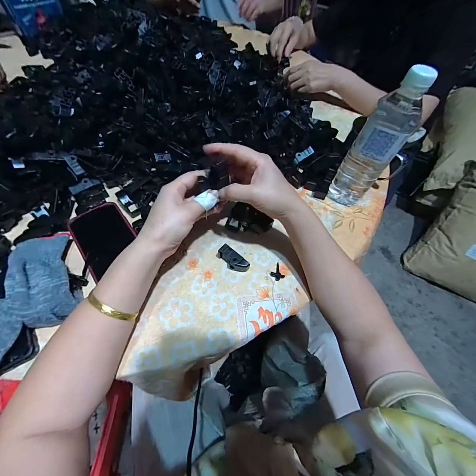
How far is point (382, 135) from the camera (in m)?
0.335
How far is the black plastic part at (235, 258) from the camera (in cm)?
34.8
